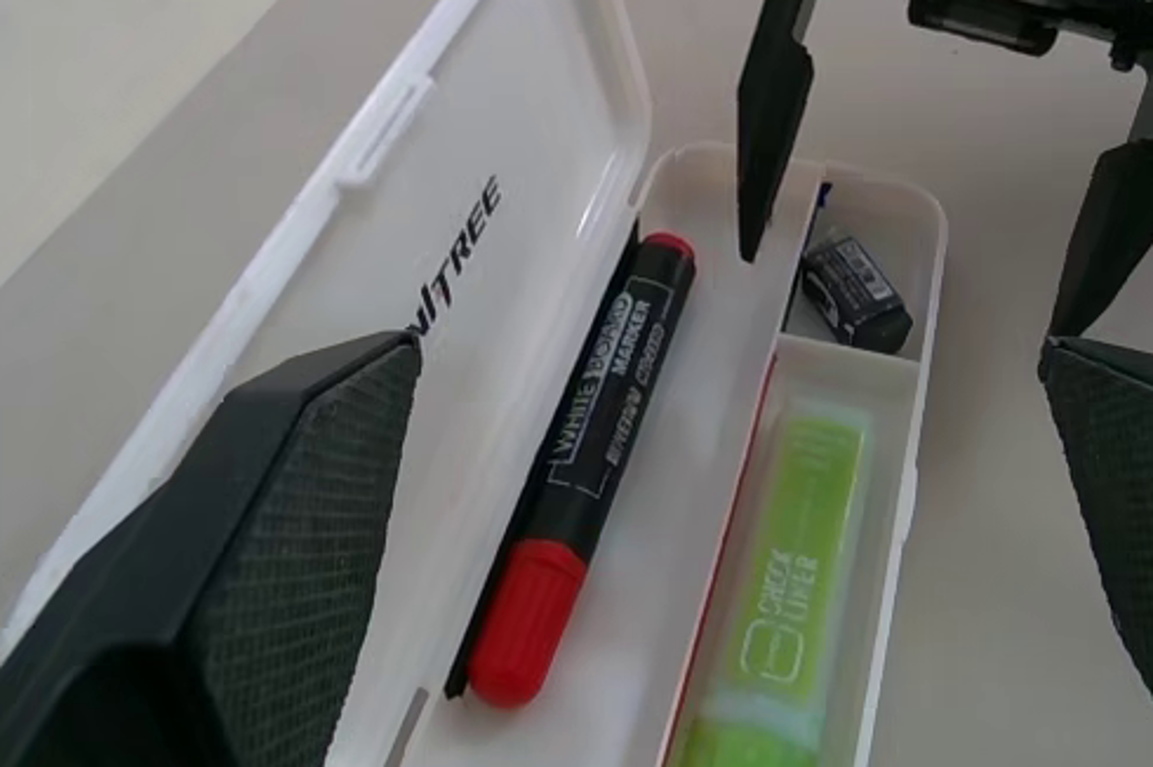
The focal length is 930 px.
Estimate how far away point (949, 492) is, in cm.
19.9
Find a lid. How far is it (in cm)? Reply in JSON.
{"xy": [464, 212], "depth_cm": 18.5}
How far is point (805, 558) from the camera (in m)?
0.196
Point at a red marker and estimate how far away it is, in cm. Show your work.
Location: (584, 459)
Endpoints: (494, 701), (666, 233)
Size in the image = √((666 - 494)² + (701 - 233)²) = 499 px
Physical size ≈ 11.9 cm
Depth = focal length × physical size / size in the image = 930 × 11.9 / 499 = 22.2 cm
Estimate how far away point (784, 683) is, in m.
0.181
